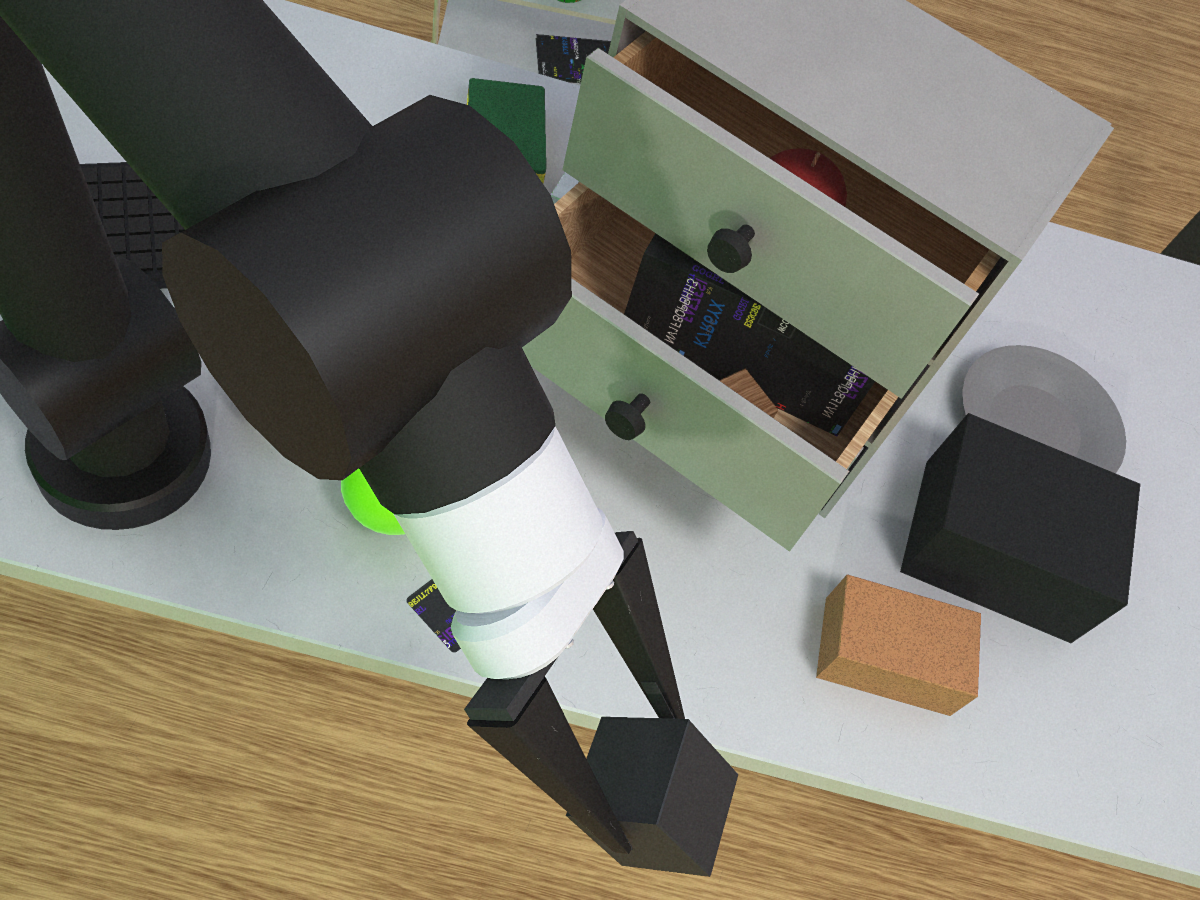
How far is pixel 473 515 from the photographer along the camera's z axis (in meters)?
0.38

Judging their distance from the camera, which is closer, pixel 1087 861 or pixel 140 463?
pixel 140 463

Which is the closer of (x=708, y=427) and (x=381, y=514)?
(x=708, y=427)

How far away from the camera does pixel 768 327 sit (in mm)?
753

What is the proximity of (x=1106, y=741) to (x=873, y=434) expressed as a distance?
298 millimetres

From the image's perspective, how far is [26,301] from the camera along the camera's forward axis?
629mm

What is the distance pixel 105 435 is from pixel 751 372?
1.432 ft

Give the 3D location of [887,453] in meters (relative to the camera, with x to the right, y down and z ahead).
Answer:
(0.244, 0.003, 0.955)

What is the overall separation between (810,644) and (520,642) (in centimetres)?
49.7

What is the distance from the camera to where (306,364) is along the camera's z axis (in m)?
0.33

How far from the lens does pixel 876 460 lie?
3.114ft

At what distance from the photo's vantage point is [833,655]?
80.9 centimetres

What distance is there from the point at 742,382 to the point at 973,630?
0.26 meters

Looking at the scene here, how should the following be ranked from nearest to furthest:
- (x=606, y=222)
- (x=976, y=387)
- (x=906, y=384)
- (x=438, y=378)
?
1. (x=438, y=378)
2. (x=906, y=384)
3. (x=606, y=222)
4. (x=976, y=387)

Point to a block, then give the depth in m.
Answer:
(662,792), 0.444 m

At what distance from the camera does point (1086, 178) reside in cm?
261.8

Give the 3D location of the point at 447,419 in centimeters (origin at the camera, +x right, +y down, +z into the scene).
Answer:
(-5.0, -1.0, 36.5)

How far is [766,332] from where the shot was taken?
0.76 meters
